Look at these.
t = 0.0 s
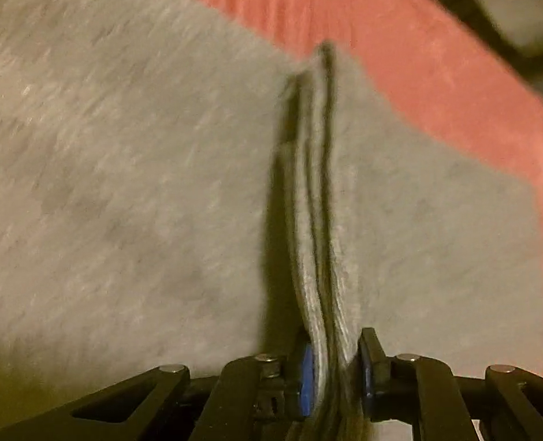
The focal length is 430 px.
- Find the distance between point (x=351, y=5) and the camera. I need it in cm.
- 38.2 cm
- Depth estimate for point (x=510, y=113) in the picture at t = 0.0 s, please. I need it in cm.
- 53.2 cm
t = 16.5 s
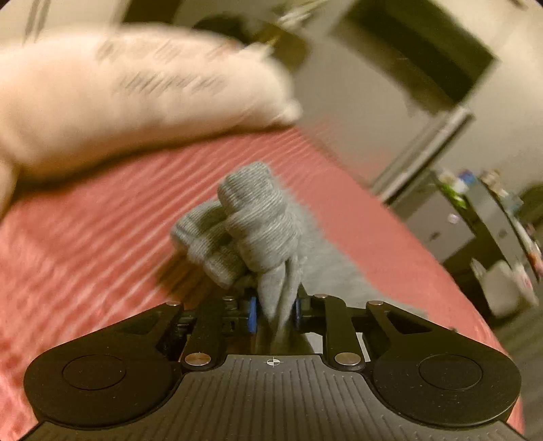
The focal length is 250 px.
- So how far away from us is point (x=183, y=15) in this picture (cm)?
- 165.6 cm
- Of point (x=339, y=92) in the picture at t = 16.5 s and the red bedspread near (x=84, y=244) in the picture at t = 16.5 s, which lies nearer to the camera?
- the red bedspread near (x=84, y=244) in the picture at t = 16.5 s
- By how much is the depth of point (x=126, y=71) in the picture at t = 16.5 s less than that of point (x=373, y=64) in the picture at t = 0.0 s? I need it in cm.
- 19.3 cm
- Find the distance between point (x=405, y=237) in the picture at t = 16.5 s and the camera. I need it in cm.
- 51.3 cm
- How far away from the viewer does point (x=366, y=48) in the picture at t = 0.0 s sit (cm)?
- 35.8 cm
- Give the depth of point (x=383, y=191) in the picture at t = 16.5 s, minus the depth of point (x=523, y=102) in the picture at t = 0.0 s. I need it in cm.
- 109.2 cm
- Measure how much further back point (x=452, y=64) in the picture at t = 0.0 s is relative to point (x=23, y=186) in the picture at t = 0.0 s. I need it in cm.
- 34.4 cm
